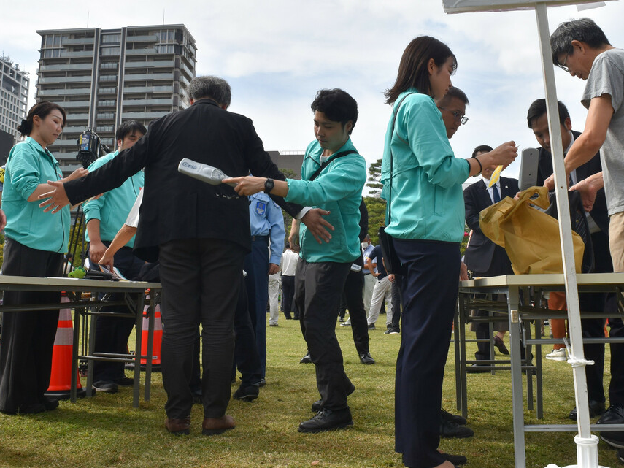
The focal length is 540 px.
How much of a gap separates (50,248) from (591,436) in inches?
122

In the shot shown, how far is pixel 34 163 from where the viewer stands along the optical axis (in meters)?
3.48

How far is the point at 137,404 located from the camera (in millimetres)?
3510

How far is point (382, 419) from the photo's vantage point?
312 cm

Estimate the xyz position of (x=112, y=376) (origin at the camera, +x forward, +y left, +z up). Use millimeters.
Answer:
(4336, 1599, -1139)

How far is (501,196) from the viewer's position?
500 cm

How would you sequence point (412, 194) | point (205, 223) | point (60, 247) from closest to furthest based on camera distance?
point (412, 194) < point (205, 223) < point (60, 247)

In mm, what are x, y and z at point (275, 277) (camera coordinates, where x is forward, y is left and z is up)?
(12524, 846, -1000)

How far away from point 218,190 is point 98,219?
1.70 m

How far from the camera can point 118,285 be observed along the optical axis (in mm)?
3031

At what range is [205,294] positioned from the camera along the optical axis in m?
2.91

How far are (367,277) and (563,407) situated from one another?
9.08 m

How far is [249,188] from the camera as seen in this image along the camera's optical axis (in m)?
2.49

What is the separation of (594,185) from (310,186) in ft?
4.51

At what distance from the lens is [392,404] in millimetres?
3513

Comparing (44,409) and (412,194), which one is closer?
(412,194)

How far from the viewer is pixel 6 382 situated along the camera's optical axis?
3193 millimetres

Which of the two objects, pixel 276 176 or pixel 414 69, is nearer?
pixel 414 69

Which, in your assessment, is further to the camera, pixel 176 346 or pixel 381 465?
pixel 176 346

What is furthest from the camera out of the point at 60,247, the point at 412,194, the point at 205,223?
the point at 60,247

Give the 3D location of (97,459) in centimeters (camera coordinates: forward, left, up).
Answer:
(238, 94, -99)

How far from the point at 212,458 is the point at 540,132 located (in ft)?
8.78

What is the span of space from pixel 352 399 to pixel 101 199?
244 centimetres
